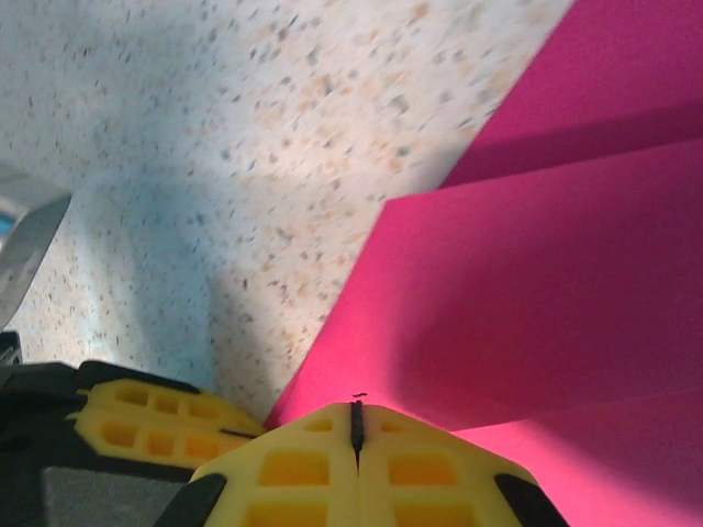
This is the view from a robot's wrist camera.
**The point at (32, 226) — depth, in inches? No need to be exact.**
4 inches.

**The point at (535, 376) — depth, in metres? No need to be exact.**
0.09 metres.

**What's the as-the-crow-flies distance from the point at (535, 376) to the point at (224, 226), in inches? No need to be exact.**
4 inches.

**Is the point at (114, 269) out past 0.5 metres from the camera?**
No.

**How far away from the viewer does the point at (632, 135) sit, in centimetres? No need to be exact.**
8 centimetres.

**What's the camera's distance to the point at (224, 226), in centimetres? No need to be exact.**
14 centimetres.

